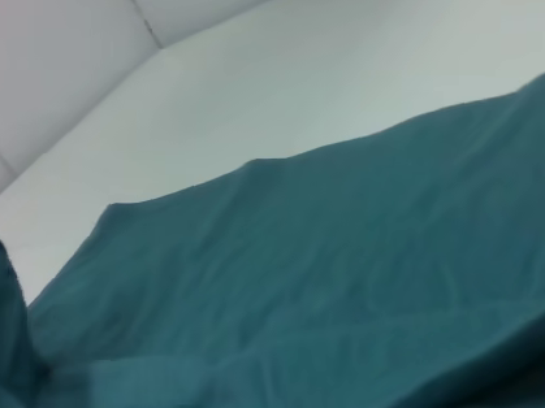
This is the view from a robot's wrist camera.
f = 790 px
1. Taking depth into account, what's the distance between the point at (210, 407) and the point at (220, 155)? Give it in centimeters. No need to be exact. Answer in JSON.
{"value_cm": 37}
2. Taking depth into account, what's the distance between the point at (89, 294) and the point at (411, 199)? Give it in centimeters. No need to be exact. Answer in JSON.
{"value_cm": 28}
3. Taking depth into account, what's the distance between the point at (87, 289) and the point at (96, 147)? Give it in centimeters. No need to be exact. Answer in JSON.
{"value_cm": 43}
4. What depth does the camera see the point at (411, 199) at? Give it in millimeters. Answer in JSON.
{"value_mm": 474}
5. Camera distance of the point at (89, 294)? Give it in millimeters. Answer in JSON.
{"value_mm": 618}
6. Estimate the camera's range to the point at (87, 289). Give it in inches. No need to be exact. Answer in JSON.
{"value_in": 25}
